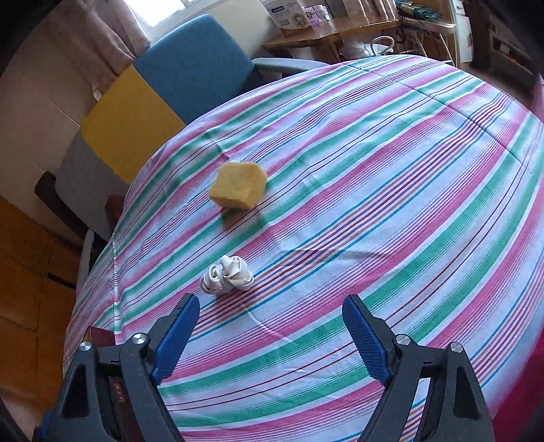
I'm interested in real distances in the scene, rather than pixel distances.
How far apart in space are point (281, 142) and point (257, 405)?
12.76 inches

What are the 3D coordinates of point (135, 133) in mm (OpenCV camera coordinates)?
(-557, -432, 652)

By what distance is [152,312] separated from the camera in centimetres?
25.9

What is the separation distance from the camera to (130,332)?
26.1cm

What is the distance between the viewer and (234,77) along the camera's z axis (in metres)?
0.642

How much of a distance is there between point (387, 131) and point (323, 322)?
23.8cm

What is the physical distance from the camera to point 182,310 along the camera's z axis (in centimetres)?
9.3

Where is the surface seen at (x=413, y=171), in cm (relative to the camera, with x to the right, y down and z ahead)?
(15.2, -7.0, 17.5)

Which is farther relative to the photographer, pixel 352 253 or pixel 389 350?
pixel 352 253

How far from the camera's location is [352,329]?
0.098m

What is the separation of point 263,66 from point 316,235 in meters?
0.750

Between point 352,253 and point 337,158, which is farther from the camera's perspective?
point 337,158

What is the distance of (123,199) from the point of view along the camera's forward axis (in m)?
0.763

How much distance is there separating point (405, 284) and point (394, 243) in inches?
1.47

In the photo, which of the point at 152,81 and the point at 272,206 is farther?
the point at 152,81

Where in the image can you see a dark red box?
(101, 336)

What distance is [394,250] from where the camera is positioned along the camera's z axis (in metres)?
0.157

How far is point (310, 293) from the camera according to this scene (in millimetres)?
178

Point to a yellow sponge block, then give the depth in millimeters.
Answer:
[237,185], 235 millimeters

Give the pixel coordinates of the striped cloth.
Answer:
[374, 203]
